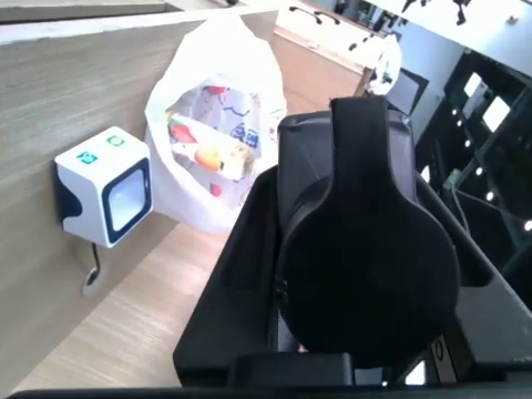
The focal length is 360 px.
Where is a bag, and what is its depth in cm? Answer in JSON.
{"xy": [214, 111], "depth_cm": 67.0}
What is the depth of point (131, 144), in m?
0.431
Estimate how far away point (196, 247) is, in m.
0.824
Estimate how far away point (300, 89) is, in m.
0.968
